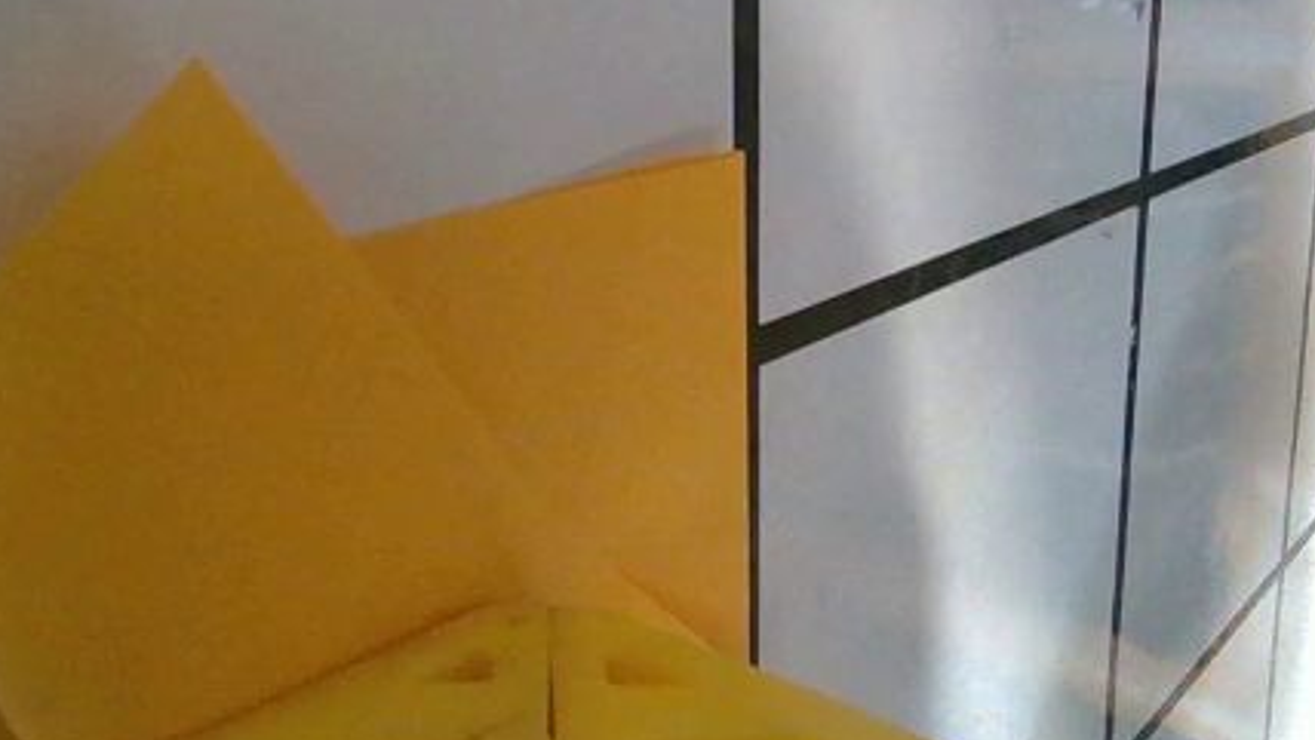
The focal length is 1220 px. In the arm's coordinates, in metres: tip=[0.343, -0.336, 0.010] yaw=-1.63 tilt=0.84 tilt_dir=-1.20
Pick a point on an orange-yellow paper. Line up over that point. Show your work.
Orange-yellow paper: at (176, 471)
Going straight down, the gripper lands at: (512, 656)
Offset right in the picture ≈ -0.029 m
Offset up in the picture ≈ 0.022 m
Picture right, in the arm's axes = (cos(yaw), sin(yaw)) = (cos(-1.63), sin(-1.63)) = (-0.059, -0.998)
Picture up, in the arm's axes = (-sin(yaw), cos(yaw)) = (0.998, -0.059)
Move = offset right * picture right + offset up * picture up = -0.029 * (-0.059, -0.998) + 0.022 * (0.998, -0.059) = (0.024, 0.028) m
Goal = tip + move = (0.343, -0.336) + (0.024, 0.028) = (0.367, -0.308) m
Distance to move = sqrt(0.024^2 + 0.028^2) = 0.037 m
Lined up already (within 0.02 m)? 0.037 >= 0.02, so no
